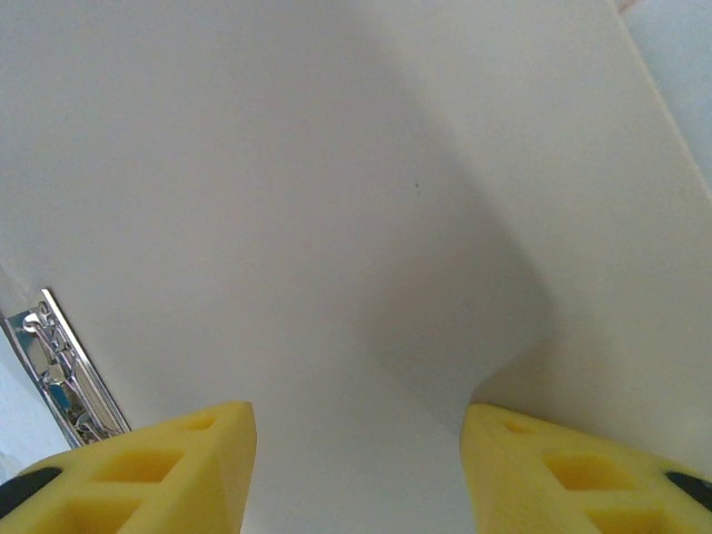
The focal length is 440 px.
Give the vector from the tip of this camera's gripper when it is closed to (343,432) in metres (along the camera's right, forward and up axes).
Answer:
(-0.004, 0.020, -0.009)

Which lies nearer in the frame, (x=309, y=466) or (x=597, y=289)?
(x=597, y=289)

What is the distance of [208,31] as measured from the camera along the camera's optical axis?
97mm

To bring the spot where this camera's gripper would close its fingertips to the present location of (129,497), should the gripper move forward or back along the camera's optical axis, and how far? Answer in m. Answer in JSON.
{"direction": "back", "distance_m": 0.035}

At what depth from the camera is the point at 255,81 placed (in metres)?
0.094

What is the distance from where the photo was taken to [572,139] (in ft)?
0.216

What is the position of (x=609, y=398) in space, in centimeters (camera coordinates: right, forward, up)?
(4.4, 7.5, -2.3)

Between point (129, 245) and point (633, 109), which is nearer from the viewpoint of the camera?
point (633, 109)

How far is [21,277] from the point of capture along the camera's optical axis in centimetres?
19.8

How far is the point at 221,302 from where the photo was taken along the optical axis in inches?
4.89

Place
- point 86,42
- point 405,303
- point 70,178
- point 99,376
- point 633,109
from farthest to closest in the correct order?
point 99,376 > point 70,178 > point 86,42 > point 405,303 > point 633,109

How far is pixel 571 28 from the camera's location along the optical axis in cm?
6.2

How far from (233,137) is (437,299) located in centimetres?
6.0

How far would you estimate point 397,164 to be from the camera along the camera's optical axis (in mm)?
83

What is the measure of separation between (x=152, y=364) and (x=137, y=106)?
0.292 ft

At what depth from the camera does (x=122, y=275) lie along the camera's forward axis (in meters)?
0.150

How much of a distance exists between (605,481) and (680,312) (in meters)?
0.028

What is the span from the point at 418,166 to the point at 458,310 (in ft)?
0.094

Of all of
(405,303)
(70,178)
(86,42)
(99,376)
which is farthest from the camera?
(99,376)

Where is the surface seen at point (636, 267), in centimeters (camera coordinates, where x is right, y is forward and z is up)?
(4.3, 6.6, 0.0)

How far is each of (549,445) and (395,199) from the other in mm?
51

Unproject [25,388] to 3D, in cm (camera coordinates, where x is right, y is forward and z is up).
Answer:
(-18.1, 23.9, -6.7)

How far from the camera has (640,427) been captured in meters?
0.073

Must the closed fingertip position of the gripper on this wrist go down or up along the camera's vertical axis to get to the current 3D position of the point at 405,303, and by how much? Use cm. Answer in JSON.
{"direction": "up", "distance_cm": 2.6}

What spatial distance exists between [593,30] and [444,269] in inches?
1.73

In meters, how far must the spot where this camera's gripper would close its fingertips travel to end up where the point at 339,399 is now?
0.017

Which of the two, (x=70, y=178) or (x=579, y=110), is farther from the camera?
(x=70, y=178)
